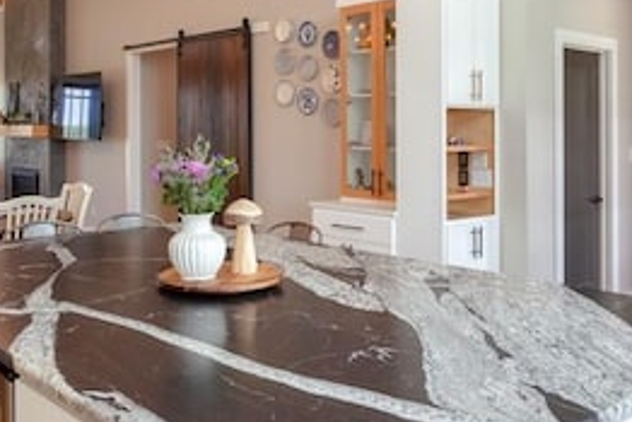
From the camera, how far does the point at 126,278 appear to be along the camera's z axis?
97.9 inches

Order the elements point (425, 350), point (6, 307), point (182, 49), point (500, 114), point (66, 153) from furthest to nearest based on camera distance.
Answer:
point (66, 153) → point (182, 49) → point (500, 114) → point (6, 307) → point (425, 350)

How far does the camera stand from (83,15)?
8.62 metres

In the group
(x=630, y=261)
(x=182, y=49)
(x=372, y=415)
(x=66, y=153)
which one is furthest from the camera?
(x=66, y=153)

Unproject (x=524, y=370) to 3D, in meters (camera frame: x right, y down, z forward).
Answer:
(0.43, 0.33, 1.61)

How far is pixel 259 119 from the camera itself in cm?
631

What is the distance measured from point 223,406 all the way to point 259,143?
507cm

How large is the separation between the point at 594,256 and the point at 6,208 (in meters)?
4.25

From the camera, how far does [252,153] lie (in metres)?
6.41

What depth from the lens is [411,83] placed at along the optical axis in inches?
176

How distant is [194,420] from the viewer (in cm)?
129

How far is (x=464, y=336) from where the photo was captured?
1.85 meters

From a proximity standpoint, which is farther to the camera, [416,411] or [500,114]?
[500,114]

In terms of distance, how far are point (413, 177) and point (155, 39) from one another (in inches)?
159

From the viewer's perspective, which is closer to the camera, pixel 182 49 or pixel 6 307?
pixel 6 307

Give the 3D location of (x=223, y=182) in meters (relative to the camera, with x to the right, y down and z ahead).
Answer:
(-0.30, -0.10, 2.37)

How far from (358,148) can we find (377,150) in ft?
0.89

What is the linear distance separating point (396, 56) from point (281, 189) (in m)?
1.98

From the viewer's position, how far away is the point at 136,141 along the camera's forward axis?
26.2 ft

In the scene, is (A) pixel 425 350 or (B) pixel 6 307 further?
(B) pixel 6 307

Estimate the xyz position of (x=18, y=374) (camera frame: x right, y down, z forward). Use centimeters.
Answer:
(-67, 36, 165)

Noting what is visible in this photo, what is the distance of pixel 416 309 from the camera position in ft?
6.93

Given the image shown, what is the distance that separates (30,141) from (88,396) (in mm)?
8703
